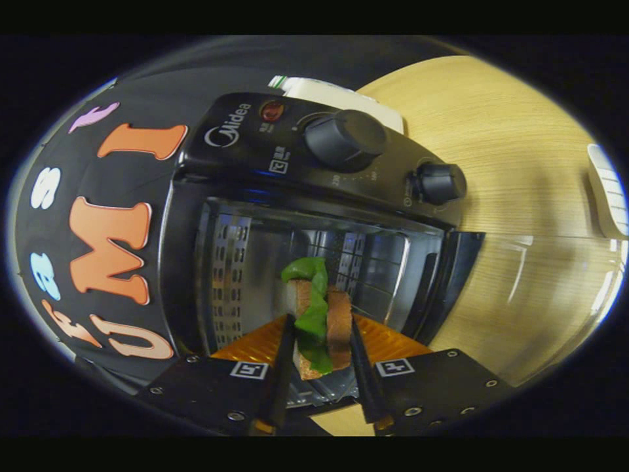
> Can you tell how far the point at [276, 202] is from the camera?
Approx. 4.0 inches.
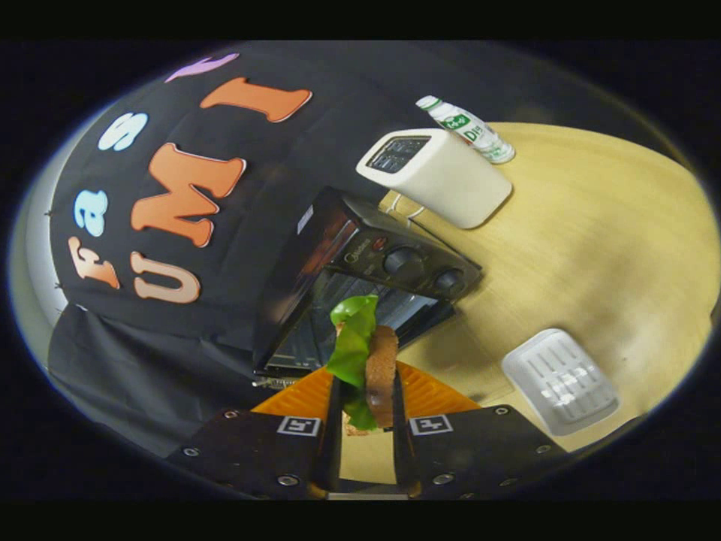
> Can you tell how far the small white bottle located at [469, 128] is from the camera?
Approx. 11.2 inches.
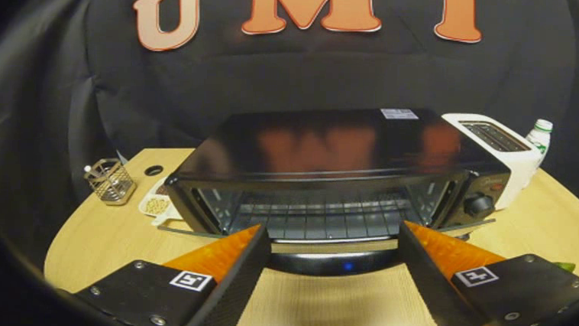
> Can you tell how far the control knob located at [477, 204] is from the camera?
Approx. 8.4 inches.
